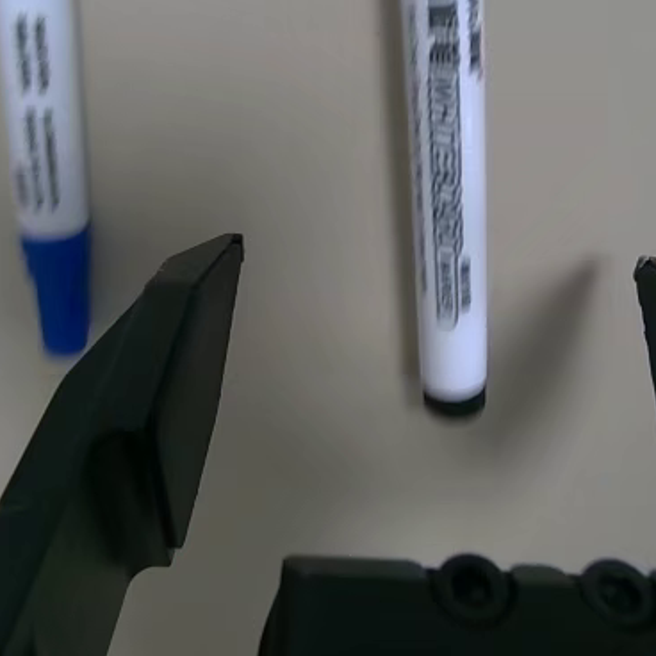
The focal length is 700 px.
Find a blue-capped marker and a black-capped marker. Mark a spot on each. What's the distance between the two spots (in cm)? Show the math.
Blue-capped marker: at (38, 72), depth ≈ 13.6 cm
Black-capped marker: at (446, 141), depth ≈ 12.9 cm
Difference across the image ≈ 8.0 cm
Depth difference = 13.6 - 12.9 = 0.7 cm
Straight-line distance = sqrt(difference across the image^2 + depth difference^2) = sqrt(8.0^2 + 0.7^2) = 8.0 cm
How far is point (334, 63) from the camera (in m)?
0.14
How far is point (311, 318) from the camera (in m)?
0.16
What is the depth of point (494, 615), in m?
0.06
